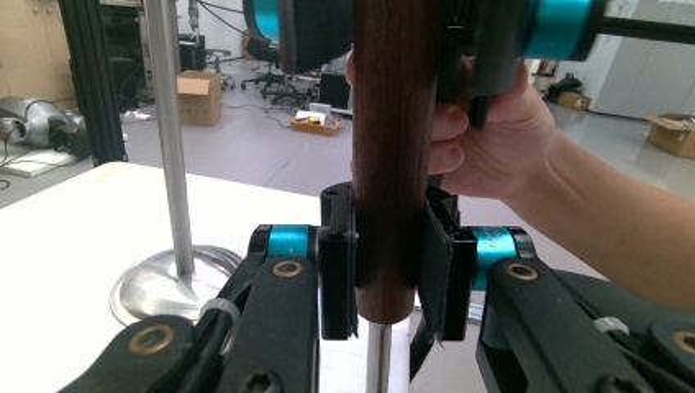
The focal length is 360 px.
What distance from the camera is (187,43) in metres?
3.255

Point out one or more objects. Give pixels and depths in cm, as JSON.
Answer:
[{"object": "thin metal shaft", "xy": [377, 361], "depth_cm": 12.6}]

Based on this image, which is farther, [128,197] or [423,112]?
[128,197]

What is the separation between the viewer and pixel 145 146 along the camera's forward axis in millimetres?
2340

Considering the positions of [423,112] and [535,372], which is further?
[423,112]

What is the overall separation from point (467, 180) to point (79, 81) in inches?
56.05

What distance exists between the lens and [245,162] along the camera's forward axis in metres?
2.295

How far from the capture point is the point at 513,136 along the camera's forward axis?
0.176 meters

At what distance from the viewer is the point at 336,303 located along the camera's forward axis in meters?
0.083

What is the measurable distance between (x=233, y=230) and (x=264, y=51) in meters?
3.666

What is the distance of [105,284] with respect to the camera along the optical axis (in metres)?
0.382

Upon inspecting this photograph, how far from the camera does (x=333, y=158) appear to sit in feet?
8.410

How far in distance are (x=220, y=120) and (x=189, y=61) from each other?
748mm

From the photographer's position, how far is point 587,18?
0.098 metres

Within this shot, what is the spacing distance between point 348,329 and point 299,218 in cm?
47.4

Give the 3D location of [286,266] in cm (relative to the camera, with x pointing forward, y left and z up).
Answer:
(7.4, 1.3, -1.4)

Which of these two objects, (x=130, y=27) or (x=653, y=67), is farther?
(x=653, y=67)

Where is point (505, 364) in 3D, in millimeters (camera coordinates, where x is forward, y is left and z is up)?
(73, -33, -35)
